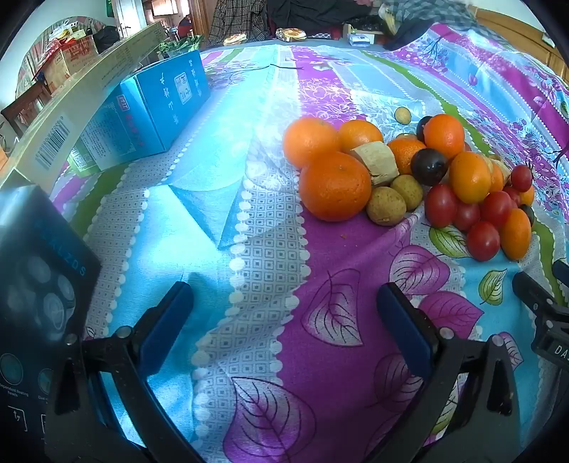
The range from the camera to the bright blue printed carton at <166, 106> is 173 mm.
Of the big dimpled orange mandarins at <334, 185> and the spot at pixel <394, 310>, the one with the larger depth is the big dimpled orange mandarins at <334, 185>.
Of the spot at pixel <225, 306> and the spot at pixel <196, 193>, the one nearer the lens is the spot at pixel <225, 306>.
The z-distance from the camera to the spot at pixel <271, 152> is 169 mm.
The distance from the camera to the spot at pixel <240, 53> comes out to 527 mm.
